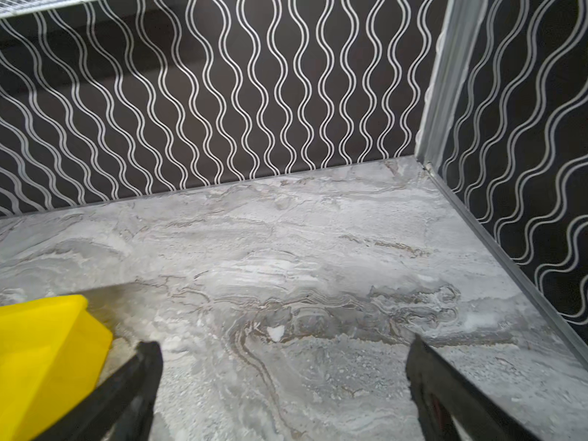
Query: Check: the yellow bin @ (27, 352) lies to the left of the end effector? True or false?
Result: true
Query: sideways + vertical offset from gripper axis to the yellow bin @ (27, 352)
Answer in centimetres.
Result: 34.2 to the left, then 19.9 down
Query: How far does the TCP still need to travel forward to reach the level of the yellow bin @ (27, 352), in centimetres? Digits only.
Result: 14.7
